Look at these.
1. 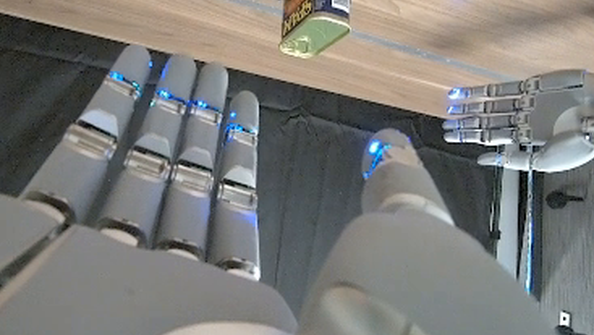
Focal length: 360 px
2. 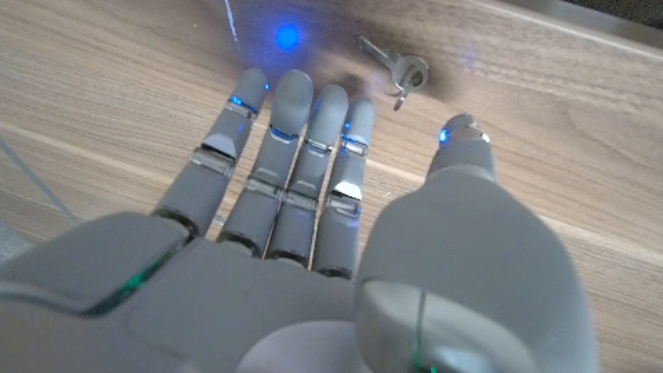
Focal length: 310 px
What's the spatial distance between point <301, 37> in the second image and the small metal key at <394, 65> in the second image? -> ~5.2 centimeters.
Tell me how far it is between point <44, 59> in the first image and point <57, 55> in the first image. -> ~2.3 centimeters.
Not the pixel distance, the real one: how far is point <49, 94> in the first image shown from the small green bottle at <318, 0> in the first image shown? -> ~53.3 centimeters.
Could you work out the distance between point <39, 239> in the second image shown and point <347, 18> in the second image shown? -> ~77.7 centimeters.
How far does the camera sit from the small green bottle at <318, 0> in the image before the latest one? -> ~40.0 centimeters.
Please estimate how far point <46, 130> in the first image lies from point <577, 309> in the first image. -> ~225.3 centimeters.
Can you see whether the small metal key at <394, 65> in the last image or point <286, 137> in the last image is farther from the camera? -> The small metal key at <394, 65> in the last image.
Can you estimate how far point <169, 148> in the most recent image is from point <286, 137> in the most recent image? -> ~19.7 centimeters.
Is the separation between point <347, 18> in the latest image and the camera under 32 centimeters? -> Yes.
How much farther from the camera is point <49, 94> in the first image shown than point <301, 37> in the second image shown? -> 44.6 centimeters.
